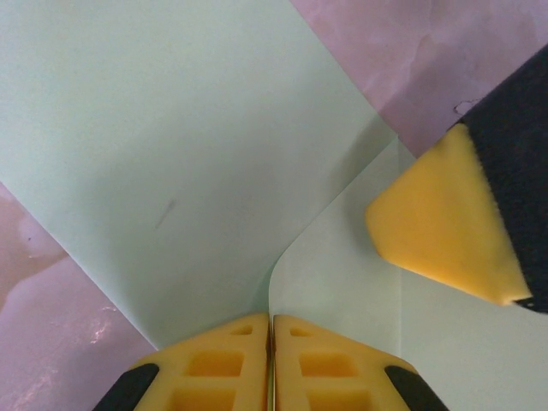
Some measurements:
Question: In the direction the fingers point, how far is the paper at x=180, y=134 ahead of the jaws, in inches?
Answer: 1.0 in.

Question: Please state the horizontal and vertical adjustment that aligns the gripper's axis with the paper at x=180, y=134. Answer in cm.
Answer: 2.6 cm left and 4.9 cm up.

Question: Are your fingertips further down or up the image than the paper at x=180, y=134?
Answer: Down.

